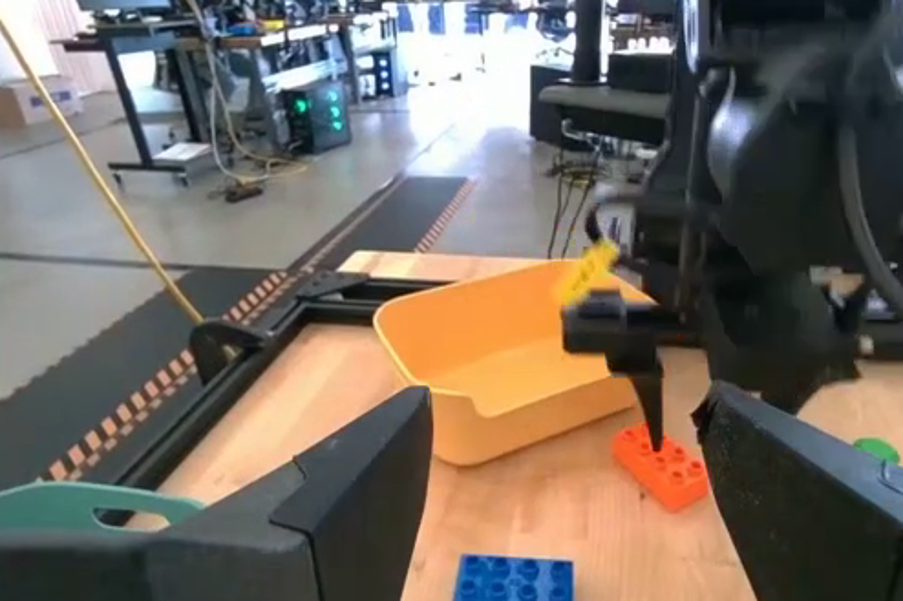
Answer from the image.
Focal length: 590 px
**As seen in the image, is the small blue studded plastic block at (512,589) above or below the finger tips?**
below

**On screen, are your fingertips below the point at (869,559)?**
no

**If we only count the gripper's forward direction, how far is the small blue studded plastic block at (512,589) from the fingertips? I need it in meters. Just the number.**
0.151

